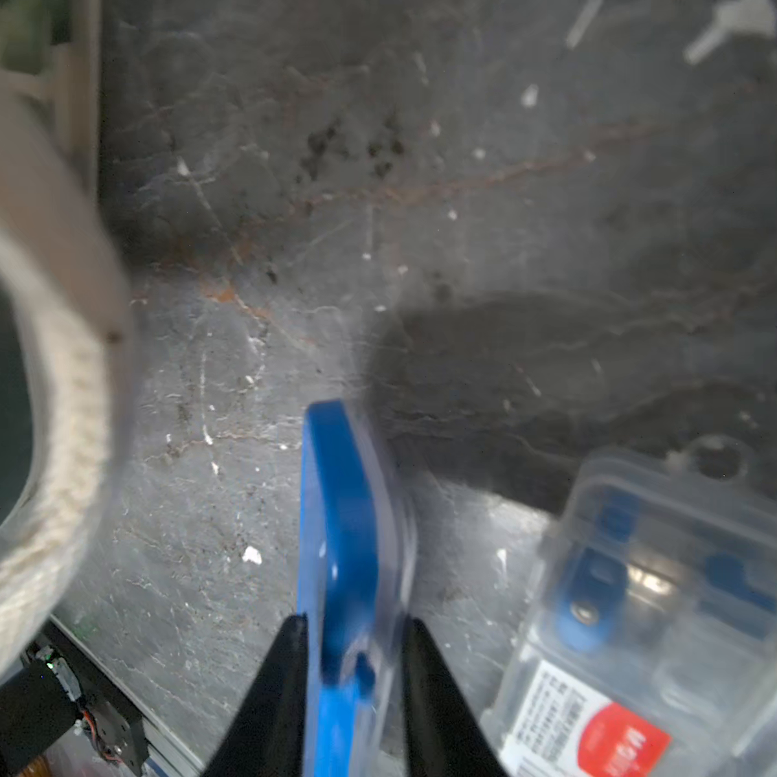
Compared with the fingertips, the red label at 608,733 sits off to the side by 0.056 m right.
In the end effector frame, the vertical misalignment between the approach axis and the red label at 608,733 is 0.023 m down.
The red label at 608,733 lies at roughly 0.100 m from the camera.
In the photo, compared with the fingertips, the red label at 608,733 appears lower.
